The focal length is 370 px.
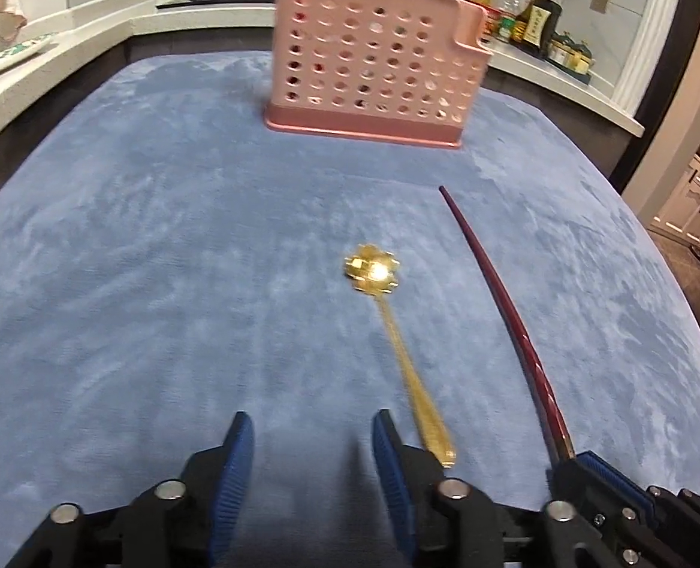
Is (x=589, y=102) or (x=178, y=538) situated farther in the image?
(x=589, y=102)

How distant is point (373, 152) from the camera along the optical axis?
295 mm

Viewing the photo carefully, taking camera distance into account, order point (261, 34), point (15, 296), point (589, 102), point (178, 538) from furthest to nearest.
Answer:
point (589, 102) > point (261, 34) > point (15, 296) > point (178, 538)

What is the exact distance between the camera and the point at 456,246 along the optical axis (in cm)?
23.5

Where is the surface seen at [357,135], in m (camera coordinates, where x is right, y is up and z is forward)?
(0.009, 0.130, 0.304)

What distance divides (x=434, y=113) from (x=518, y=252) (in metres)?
0.147

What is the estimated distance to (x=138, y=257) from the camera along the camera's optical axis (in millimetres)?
182

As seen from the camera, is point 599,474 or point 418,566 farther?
point 599,474

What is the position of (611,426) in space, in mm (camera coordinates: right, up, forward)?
(161, -79, 169)

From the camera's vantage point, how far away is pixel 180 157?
24.9 cm

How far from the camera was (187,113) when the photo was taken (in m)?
0.300

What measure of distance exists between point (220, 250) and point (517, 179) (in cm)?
28.0

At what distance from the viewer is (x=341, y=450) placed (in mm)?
139

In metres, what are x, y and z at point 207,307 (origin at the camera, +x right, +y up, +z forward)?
(-0.069, -0.011, 0.170)

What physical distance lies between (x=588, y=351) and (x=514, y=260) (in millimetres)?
81

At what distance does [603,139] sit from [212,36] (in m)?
1.022

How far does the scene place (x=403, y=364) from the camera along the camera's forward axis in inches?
6.74

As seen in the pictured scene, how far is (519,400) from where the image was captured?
170 mm

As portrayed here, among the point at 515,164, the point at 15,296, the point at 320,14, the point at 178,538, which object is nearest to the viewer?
the point at 178,538

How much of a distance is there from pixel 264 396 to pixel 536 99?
92.5 cm

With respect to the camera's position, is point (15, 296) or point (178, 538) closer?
point (178, 538)

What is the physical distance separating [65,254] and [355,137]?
0.797 ft

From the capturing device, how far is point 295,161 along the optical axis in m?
0.265
